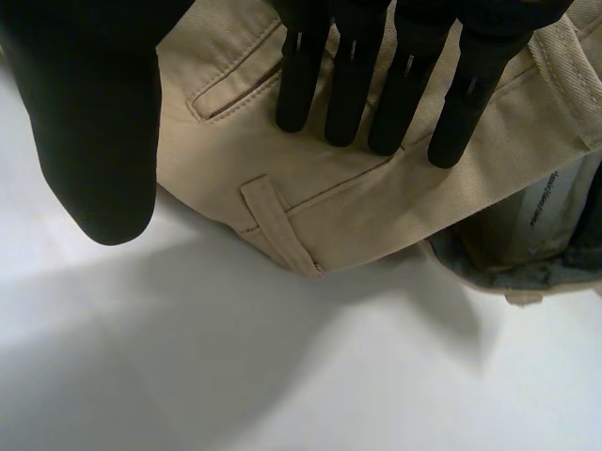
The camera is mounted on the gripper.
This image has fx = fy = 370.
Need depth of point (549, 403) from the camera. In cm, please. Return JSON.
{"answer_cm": 21.6}
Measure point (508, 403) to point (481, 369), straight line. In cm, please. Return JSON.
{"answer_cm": 2.0}
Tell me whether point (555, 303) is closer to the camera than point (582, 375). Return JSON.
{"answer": false}
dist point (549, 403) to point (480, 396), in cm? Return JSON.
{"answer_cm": 6.8}
